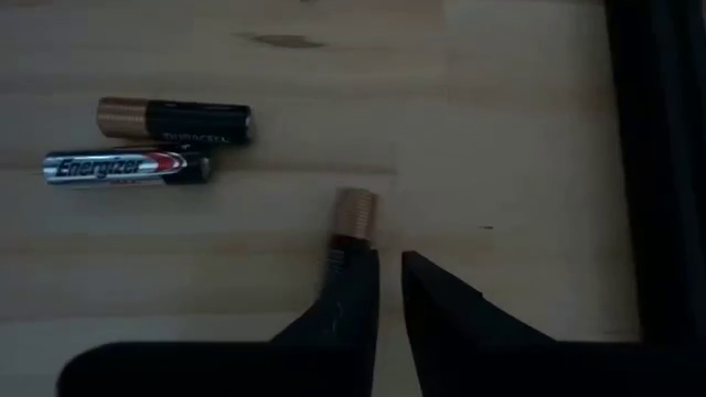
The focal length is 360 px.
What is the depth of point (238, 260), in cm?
12.9
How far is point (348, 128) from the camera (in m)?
0.14
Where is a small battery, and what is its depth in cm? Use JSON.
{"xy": [166, 164], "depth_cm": 11.7}
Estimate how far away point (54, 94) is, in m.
0.13
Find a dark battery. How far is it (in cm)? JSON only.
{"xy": [134, 119], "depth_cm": 11.9}
